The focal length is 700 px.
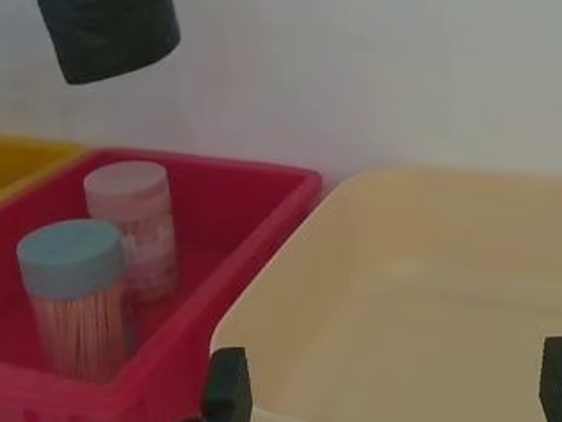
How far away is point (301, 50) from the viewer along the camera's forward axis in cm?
45.2

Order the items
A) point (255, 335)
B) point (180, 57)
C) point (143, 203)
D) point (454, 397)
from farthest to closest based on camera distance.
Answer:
1. point (180, 57)
2. point (143, 203)
3. point (454, 397)
4. point (255, 335)

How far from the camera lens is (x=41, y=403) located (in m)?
0.287

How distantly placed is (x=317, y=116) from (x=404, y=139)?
60mm

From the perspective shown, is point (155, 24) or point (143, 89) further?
point (143, 89)

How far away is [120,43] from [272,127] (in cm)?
15.5

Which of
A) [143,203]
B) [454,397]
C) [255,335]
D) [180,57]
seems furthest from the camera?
[180,57]

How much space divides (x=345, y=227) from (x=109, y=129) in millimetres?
209

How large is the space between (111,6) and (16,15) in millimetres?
224

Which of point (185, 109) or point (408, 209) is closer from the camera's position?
point (408, 209)

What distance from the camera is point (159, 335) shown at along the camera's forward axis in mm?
311

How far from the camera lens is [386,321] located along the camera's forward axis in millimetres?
425

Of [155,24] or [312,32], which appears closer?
[155,24]

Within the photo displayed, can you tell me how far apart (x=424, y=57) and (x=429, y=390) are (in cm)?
19.9

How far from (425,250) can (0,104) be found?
344mm

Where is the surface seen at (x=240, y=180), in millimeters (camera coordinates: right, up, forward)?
(-26, 21, 485)

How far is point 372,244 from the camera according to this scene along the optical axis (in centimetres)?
45.2

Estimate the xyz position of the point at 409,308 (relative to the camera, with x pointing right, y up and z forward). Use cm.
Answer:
(8.1, -6.2, 43.4)

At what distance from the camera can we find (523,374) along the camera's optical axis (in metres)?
0.373

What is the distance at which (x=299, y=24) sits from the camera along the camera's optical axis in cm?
44.5

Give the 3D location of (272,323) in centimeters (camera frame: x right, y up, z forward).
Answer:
(-0.3, -5.5, 34.8)

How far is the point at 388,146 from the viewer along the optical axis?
45.7 cm

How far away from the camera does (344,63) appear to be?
444mm
